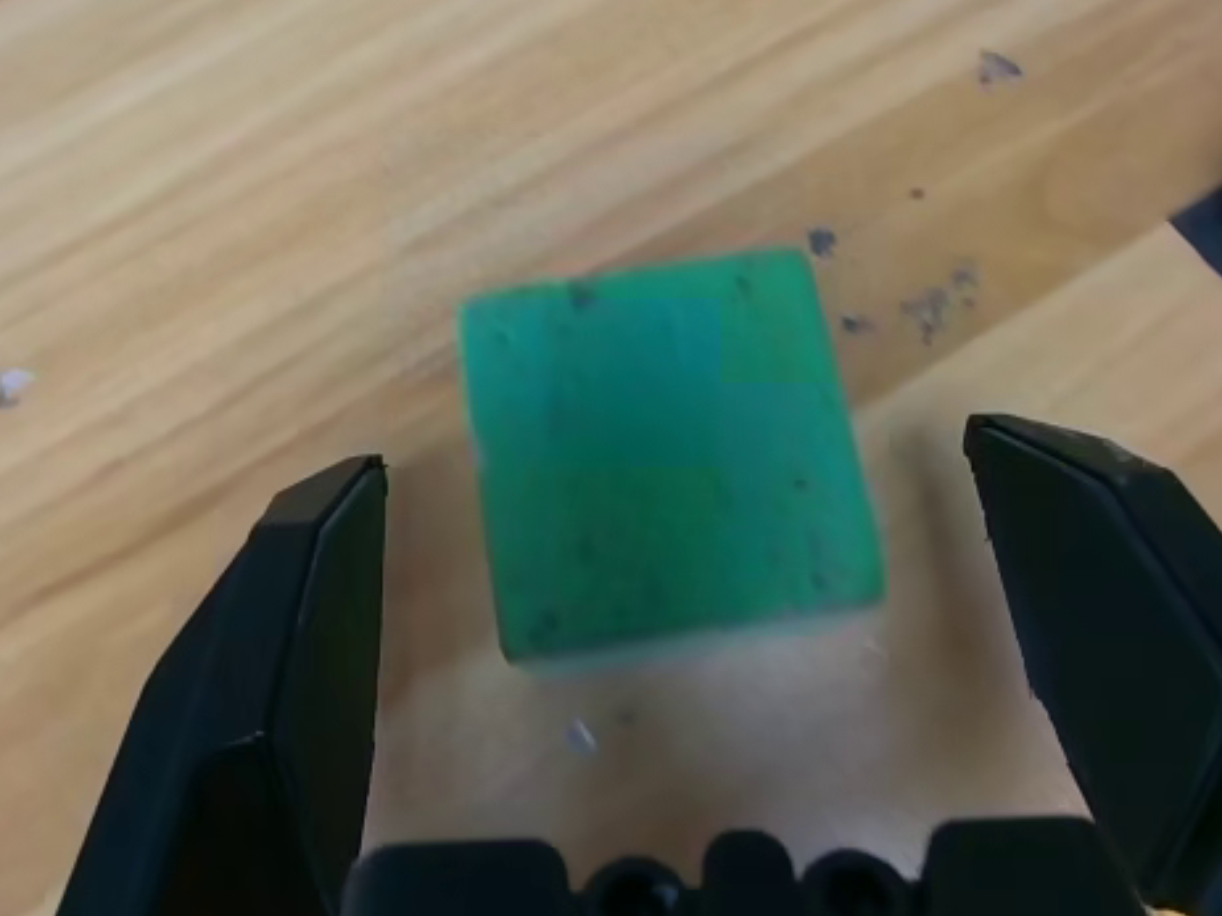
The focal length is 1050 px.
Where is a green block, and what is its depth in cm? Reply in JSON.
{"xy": [661, 423], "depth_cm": 11.1}
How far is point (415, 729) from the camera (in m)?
0.14
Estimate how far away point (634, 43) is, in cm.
16.9
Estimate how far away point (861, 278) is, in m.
0.15
